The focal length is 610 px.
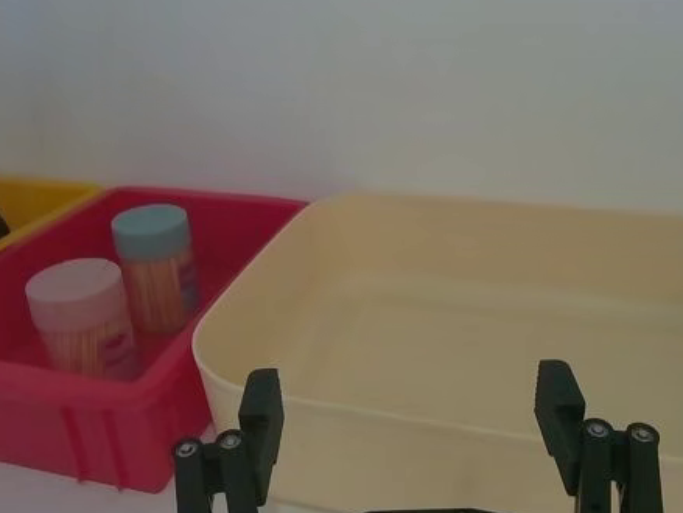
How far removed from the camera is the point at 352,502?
28.4cm

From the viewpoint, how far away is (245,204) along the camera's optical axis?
50.1 centimetres

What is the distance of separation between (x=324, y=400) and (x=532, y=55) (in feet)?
0.895

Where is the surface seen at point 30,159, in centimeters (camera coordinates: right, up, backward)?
(-28.7, 9.0, -58.1)

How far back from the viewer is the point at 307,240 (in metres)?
0.443

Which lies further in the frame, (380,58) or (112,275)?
(380,58)

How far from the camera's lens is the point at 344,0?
0.442 metres

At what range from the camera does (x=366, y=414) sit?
250 millimetres

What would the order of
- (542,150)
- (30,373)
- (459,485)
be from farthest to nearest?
(542,150)
(30,373)
(459,485)

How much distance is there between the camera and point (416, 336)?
0.429 m

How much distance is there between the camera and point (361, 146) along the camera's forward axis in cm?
49.0

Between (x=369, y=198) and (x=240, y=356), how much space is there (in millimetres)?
171

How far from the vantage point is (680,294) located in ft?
1.397

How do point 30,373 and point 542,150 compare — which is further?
point 542,150

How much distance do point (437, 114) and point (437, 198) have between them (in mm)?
64

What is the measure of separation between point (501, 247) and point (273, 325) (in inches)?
7.16

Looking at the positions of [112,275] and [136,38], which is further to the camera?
[136,38]

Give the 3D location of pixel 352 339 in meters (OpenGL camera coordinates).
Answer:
(0.008, -0.058, -0.430)

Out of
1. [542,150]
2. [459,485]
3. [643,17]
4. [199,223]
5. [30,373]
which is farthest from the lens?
[199,223]

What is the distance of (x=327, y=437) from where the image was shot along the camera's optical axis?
0.872ft

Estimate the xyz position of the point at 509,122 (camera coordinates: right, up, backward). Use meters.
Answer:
(0.124, 0.099, -0.442)

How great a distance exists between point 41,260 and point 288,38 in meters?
0.240

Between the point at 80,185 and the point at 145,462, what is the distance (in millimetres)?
301
